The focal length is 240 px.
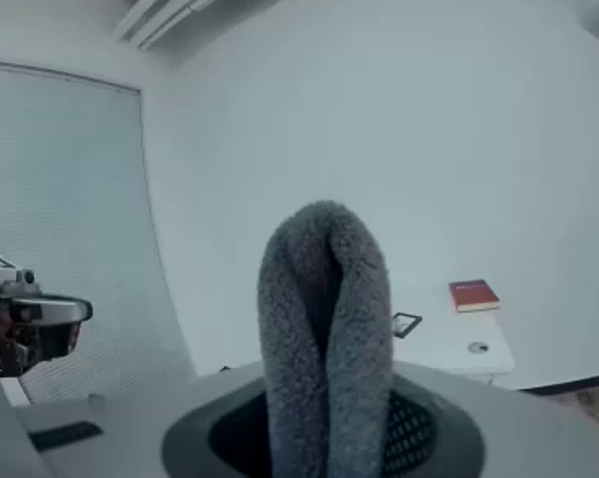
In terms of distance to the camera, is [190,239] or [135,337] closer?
[135,337]

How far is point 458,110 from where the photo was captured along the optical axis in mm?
894

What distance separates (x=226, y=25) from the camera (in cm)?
140.2

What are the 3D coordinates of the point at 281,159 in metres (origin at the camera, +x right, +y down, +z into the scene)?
(-0.108, -0.458, 1.375)

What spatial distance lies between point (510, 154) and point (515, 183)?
135 millimetres

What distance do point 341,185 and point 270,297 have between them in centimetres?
122.9

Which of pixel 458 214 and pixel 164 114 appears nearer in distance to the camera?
pixel 458 214

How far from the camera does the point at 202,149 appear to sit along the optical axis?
166.6cm

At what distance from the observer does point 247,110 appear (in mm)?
1434

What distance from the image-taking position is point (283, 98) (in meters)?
1.30

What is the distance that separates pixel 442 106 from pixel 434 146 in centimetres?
19.9

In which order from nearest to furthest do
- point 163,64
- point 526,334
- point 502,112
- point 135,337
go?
point 502,112 → point 526,334 → point 135,337 → point 163,64

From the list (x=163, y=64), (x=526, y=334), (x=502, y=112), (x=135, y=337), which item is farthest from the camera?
(x=163, y=64)

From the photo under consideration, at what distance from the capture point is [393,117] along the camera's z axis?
1.04 m

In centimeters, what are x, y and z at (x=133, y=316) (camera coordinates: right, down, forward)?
(-106.7, 49.6, 140.9)

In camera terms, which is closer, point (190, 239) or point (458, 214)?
point (458, 214)

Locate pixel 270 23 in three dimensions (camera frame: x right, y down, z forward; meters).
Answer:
(-0.221, -1.359, 1.251)

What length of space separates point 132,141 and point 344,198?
58.39 inches

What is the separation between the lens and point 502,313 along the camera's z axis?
3.077ft

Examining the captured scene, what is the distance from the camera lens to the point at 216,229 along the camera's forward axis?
5.611 feet

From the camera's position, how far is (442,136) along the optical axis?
95.4cm

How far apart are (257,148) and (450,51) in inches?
46.30

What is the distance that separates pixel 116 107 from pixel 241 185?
41.55 inches
